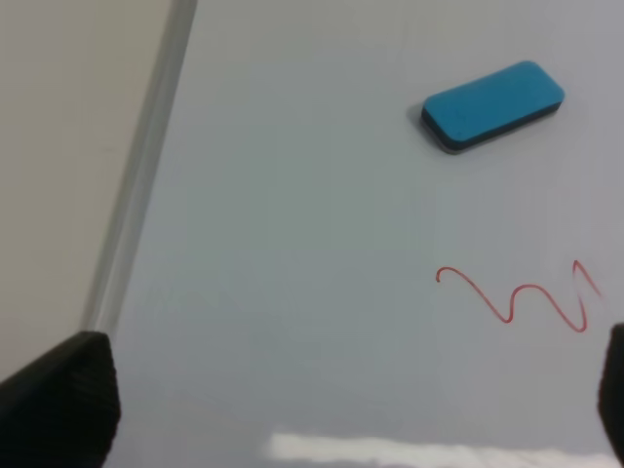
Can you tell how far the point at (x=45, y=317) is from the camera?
The depth is 0.355 m.
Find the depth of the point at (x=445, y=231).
0.414 m or so.
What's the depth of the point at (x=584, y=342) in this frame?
Its depth is about 0.372 m.
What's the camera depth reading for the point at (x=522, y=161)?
About 0.455 m from the camera.
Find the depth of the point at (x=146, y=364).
0.340 m, roughly.
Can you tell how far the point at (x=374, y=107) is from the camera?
Roughly 0.473 m.
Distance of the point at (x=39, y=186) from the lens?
It's 0.417 m away.
